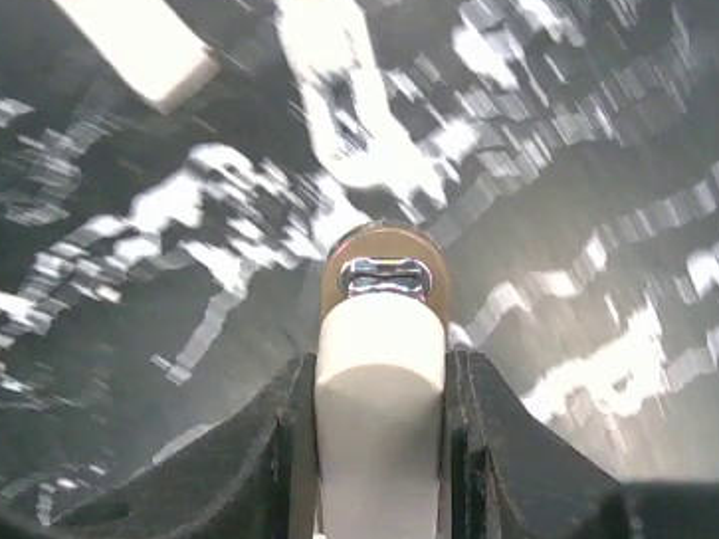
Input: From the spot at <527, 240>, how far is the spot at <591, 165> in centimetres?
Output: The distance is about 3.7cm.
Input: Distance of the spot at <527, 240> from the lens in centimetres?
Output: 28.3cm or so.
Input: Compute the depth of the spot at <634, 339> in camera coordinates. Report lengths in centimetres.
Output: Depth: 27.0cm.
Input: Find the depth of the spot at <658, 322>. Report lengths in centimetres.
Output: Approximately 26.9cm.
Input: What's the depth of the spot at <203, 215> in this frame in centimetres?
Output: Depth: 30.9cm.
